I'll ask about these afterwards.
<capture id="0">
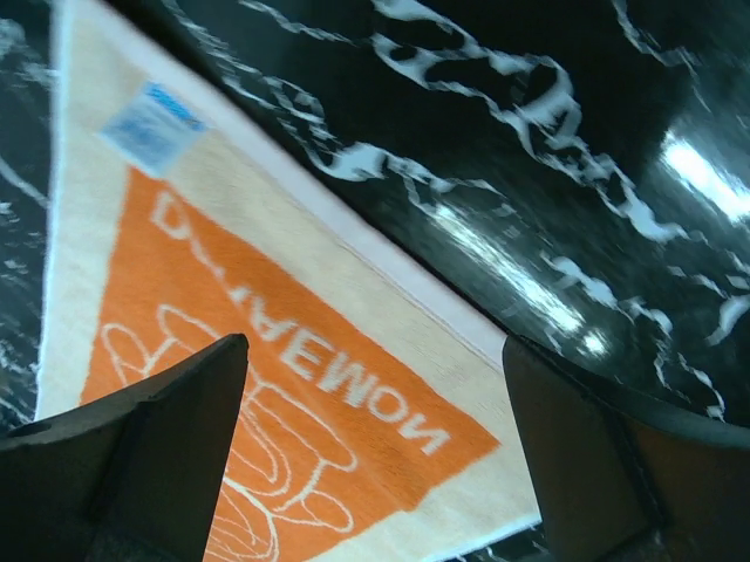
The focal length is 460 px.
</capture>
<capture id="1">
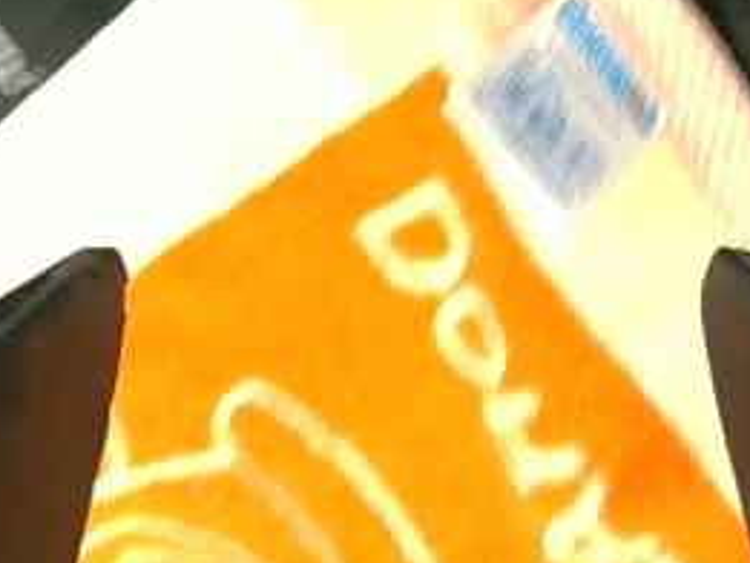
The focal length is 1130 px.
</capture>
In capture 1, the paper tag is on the right.
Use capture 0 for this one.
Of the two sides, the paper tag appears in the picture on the left.
